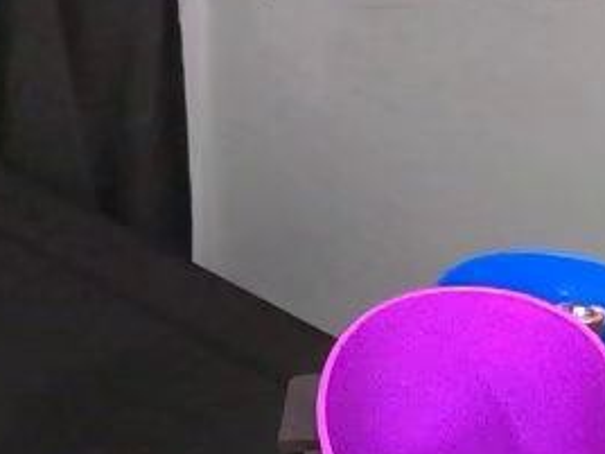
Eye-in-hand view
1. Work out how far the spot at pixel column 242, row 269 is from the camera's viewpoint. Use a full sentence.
In this image, the depth of the spot at pixel column 242, row 269 is roughly 106.6 centimeters.
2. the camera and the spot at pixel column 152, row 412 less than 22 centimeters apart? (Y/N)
N
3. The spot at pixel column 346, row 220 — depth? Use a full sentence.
From the lens, the spot at pixel column 346, row 220 is about 90.6 centimeters away.
